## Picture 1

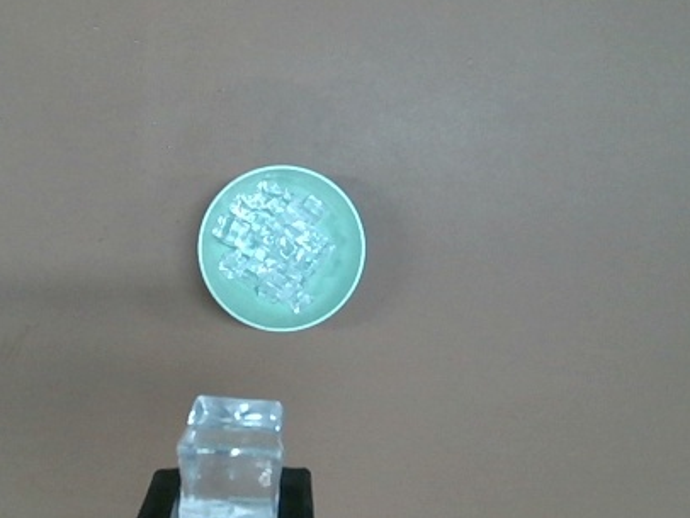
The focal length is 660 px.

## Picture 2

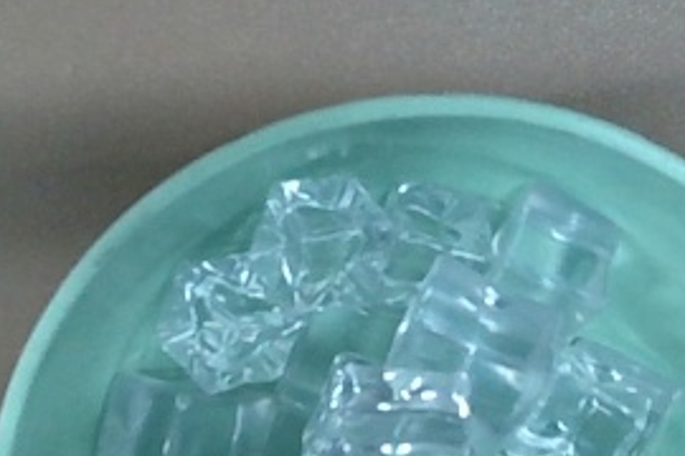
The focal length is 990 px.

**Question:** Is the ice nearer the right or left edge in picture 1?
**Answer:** left

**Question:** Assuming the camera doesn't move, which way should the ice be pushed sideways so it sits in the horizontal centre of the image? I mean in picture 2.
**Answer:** left

